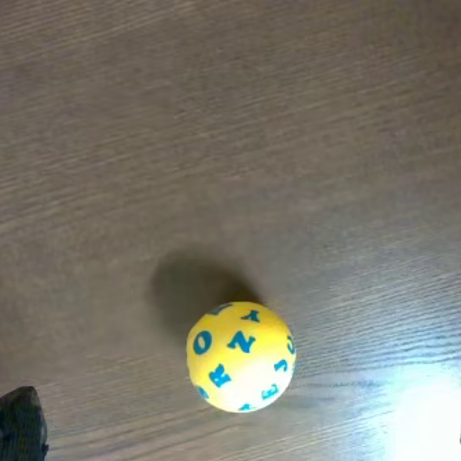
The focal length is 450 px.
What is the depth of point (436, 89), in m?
0.298
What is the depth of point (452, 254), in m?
0.312
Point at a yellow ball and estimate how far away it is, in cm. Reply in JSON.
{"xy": [240, 341], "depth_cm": 24.8}
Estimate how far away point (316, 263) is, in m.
0.306
